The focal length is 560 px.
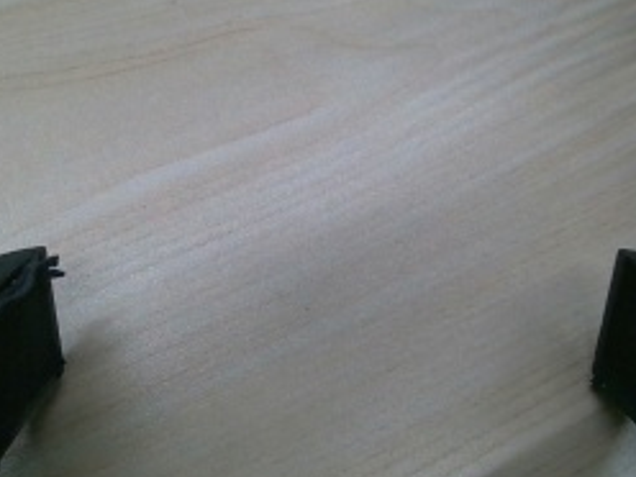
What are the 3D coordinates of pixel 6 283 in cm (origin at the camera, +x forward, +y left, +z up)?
(7.2, 4.2, -0.6)

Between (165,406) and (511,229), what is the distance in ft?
0.25

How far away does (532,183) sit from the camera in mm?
120

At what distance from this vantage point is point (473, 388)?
10.1 cm

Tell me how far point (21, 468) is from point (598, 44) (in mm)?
152

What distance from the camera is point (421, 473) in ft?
0.31

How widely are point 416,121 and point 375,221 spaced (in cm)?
2.7

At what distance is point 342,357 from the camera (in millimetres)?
101

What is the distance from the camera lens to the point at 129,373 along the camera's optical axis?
0.10 m

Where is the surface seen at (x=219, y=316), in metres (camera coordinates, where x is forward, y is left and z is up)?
(0.103, 0.019, -0.015)

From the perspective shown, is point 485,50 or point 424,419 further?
point 485,50

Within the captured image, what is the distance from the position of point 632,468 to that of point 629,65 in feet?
0.30

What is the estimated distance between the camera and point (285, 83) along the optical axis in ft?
0.41

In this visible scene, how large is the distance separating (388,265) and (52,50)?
92mm

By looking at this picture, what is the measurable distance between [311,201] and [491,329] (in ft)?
0.14

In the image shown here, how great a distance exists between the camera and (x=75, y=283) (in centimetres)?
10.3

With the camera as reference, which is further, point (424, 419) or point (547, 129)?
point (547, 129)

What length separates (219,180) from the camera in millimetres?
115

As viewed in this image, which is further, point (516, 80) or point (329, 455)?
point (516, 80)

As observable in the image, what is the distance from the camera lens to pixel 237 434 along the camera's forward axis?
94mm

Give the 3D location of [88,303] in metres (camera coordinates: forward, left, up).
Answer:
(0.102, 0.043, -0.012)
